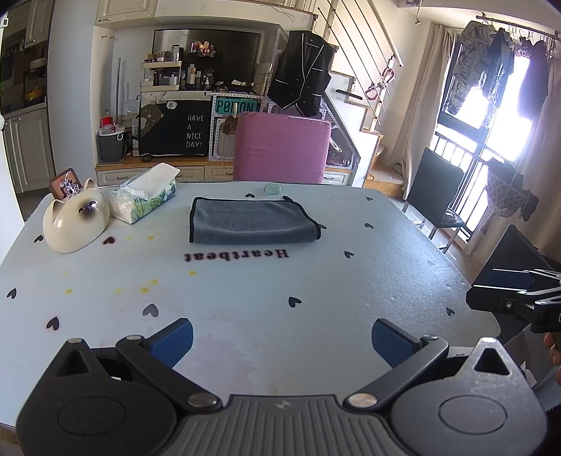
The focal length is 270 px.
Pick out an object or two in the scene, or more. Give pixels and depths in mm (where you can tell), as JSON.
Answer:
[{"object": "pale blue table", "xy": [283, 283], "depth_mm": 518}, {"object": "black chair", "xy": [438, 191], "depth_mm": 1697}, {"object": "tissue pack", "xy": [145, 198], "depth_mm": 583}, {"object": "cat-shaped ceramic bowl", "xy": [76, 222], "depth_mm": 453}, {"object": "small round glass dish", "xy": [273, 188]}, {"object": "pink chair", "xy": [281, 149], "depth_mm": 2082}]

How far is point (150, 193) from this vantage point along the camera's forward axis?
0.61m

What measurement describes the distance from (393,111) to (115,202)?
10.280ft

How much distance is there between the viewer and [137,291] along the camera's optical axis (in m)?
0.43

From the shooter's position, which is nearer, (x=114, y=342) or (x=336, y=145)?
(x=114, y=342)

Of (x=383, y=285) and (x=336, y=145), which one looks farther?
(x=336, y=145)

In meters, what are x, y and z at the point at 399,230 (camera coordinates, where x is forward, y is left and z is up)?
(0.787, -0.368, -0.001)

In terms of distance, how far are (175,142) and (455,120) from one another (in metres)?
2.84

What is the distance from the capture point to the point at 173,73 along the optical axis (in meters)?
1.82

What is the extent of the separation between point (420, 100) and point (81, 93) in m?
3.35

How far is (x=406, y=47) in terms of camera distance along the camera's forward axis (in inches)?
91.17

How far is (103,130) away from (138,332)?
2225mm

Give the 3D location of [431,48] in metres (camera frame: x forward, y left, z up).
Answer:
(2.257, -1.712, 2.140)

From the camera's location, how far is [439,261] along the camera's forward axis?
68.8 centimetres

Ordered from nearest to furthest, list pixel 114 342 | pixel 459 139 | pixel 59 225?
pixel 114 342, pixel 59 225, pixel 459 139

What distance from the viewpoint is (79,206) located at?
0.46 metres

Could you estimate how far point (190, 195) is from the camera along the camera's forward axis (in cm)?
73.4

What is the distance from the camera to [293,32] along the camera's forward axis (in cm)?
169.9
